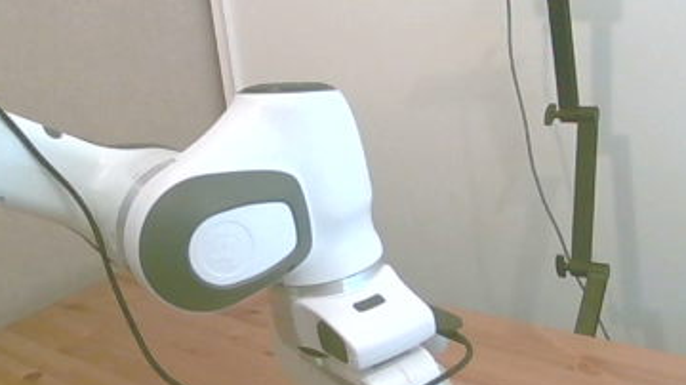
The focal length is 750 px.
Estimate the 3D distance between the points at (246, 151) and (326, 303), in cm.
11.6
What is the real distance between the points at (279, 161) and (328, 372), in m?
0.175
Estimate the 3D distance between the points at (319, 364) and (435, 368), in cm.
11.1
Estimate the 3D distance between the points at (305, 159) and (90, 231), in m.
0.171
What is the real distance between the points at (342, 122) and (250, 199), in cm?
8.7
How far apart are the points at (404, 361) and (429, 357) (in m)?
0.017
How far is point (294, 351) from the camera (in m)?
0.595
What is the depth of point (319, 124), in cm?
47.6
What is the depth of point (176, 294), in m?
0.444
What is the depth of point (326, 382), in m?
0.550
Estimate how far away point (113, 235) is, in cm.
49.4
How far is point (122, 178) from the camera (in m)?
0.511
